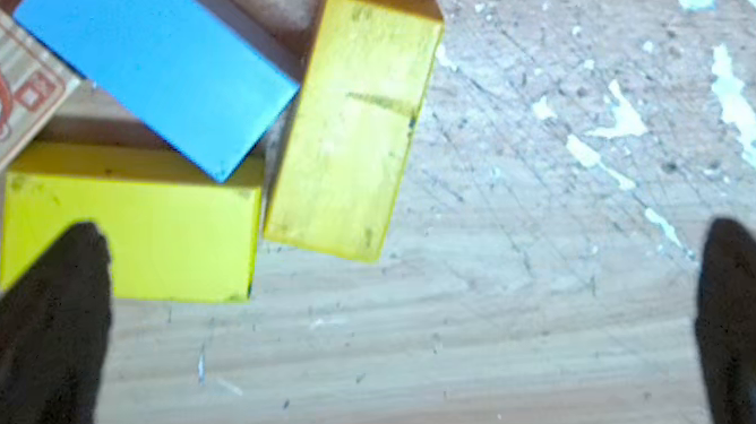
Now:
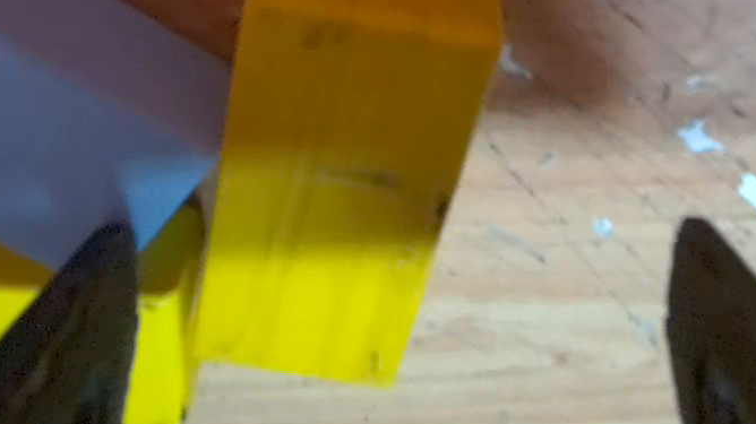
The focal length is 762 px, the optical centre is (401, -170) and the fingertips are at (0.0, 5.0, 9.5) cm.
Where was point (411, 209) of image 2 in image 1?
[396, 122]
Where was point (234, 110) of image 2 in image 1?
[312, 60]
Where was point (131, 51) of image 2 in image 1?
[255, 37]
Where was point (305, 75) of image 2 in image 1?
[350, 36]
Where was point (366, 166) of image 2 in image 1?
[375, 93]
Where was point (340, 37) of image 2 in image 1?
[369, 15]
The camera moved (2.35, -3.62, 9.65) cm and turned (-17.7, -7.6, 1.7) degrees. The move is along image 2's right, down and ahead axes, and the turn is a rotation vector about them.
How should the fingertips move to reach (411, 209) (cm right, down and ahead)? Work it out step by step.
Match in image 1: (396, 122)
Lens distortion: small
Corrected for the turn = (396, 122) rotated by (17.7, 7.6, -1.7) degrees = (500, -127)
Disparity in y = -127 - 209 = -336 px
Pixels from centre = -127 - (-170) = 43 px
Depth = (focal length · move down - pixels from centre · move ahead) / disparity = (762 · (-3.62) - 43 · 9.65) / (-336) = (-2758.44 - 414.95) / (-336) = -3173.39 / (-336) = 9.4 cm
Right of the camera ≈ 0.1 cm
Down from the camera ≈ 4.4 cm
From the fingertips = (right, down, depth) - fingertips = (0.1, 4.4, 9.4) - (0.0, 5.0, 9.5) = (0.1, -0.6, -0.1) cm
If I closed now, would that point be between the fingertips? yes
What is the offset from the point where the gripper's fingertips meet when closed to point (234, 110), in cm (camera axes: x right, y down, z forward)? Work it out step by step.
Match in image 1: (312, 60)
Lens distortion: small
Corrected for the turn = (312, 60) rotated by (17.7, 7.6, -1.7) degrees = (419, -182)
Disparity in y = -182 - 110 = -292 px
Pixels from centre = -182 - (-170) = -12 px
Depth = (focal length · move down - pixels from centre · move ahead) / disparity = (762 · (-3.62) - (-12) · 9.65) / (-292) = (-2758.44 - (-115.8)) / (-292) = -2642.64 / (-292) = 9.1 cm
Right of the camera ≈ -2.0 cm
Down from the camera ≈ 3.1 cm
From the fingertips = (right, down, depth) - fingertips = (-2.0, 3.1, 9.1) - (0.0, 5.0, 9.5) = (-2.0, -1.9, -0.4) cm
If I closed now, would that point be between the fingertips? no
